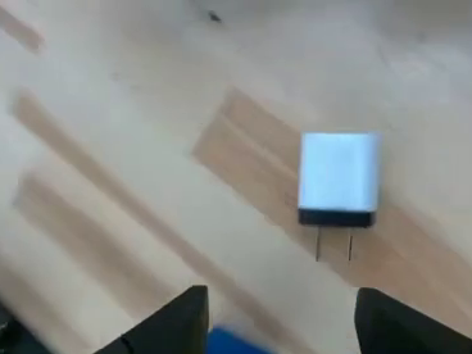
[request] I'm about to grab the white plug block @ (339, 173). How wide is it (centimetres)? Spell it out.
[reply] three centimetres
